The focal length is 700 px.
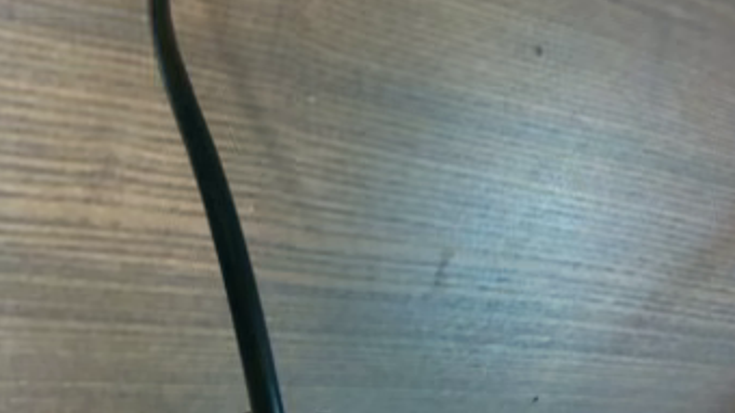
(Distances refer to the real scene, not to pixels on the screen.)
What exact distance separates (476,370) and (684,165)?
10.6 cm

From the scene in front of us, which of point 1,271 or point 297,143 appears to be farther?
point 297,143

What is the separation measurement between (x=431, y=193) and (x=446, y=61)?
3.8cm

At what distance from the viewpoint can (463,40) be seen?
0.20 m

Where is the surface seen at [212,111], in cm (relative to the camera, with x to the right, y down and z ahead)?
(-3.9, -2.4, 17.3)

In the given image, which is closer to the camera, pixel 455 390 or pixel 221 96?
pixel 221 96

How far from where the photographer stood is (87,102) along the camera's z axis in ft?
0.52

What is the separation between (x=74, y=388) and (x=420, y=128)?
0.12 m

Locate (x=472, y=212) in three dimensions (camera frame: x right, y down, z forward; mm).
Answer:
(31, 2, 218)

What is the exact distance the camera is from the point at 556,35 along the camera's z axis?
0.22 m

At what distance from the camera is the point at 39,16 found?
0.15 meters

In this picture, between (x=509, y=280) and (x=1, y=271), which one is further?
(x=509, y=280)

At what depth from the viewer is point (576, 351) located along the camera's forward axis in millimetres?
251

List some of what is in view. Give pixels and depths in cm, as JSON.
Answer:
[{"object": "wooden counter", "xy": [643, 135], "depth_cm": 24.6}]

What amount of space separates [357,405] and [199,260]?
69mm

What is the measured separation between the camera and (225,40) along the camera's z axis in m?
0.17

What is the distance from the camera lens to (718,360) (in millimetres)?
291

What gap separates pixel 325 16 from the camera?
0.18 metres
